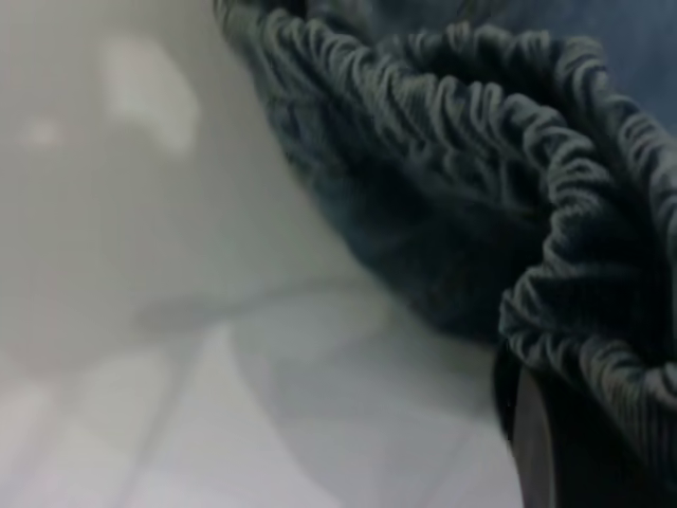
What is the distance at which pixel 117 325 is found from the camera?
0.19 meters

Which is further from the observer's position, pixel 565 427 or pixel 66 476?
pixel 66 476

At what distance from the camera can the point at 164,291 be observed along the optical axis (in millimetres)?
194

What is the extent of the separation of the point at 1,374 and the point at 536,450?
5.40 inches

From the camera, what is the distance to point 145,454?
197mm

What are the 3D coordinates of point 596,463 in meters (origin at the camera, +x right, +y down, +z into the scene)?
(0.035, 0.028, 0.092)

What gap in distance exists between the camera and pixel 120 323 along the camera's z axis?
0.621 ft

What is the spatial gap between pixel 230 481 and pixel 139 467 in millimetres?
29

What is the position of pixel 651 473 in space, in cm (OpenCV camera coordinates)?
(4.5, 3.1, 9.6)

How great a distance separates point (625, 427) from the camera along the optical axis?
10.4 centimetres

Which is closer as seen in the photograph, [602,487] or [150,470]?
[602,487]

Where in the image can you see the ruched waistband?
(444, 138)

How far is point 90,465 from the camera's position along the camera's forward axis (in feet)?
0.62

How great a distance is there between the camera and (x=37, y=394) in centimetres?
18.1

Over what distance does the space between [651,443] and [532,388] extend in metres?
0.03

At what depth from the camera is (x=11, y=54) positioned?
0.548 ft
